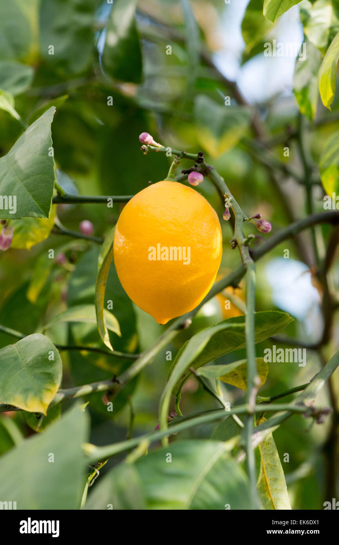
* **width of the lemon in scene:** 0.060 m.
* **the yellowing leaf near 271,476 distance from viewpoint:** 0.414 m.
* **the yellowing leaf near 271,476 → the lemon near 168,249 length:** 0.141 m.
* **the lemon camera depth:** 0.402 m.
